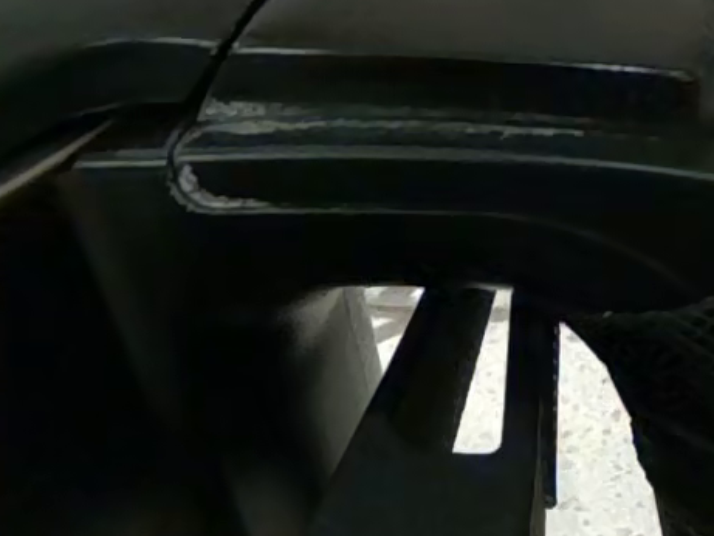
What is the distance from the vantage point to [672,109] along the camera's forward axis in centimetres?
8.0

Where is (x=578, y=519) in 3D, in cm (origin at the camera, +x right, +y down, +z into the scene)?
(6.0, 6.7, 26.6)

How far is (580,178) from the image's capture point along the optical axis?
78 mm

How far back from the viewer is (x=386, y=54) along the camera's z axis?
3.31 inches

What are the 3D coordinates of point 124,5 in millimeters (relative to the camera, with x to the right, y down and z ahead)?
(-20, -24, 95)

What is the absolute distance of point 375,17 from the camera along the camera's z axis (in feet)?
0.295

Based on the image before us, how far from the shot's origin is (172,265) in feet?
0.300

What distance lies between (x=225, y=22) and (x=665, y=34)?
0.039 meters

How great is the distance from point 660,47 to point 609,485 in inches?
8.30

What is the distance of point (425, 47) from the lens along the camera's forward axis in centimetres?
8.5

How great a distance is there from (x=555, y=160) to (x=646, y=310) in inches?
0.65

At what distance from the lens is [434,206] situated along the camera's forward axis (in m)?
0.083

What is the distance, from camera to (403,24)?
8.8cm

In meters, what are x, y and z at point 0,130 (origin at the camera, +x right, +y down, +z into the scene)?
(-0.027, -0.011, 0.089)

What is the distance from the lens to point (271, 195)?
0.086 metres
